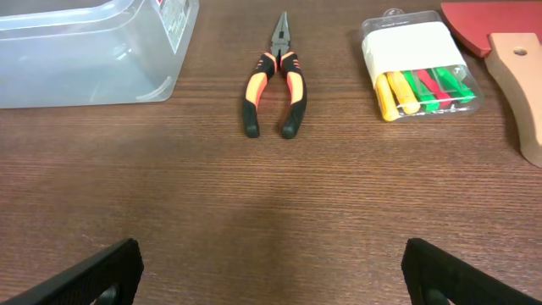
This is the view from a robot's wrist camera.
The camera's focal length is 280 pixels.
[request] Printed on a clear overhead transparency and flipped over, which side of the wooden handle at (514, 58) would the pliers at (281, 59) show up on, left or right?
A. left B. right
[reply] B
[request] If I flick the wooden handle at (514, 58) sideways toward whichever left-or-right border of the image is closest, does it go left or right?
A. right B. left
[reply] A
[request] Project the centers of the pliers at (281, 59) and the wooden-handled orange scraper at (495, 26) onto the image's horizontal axis. Which end of the resulting interval, left or right, comes from the pliers at (281, 59)?
A. right B. left
[reply] B
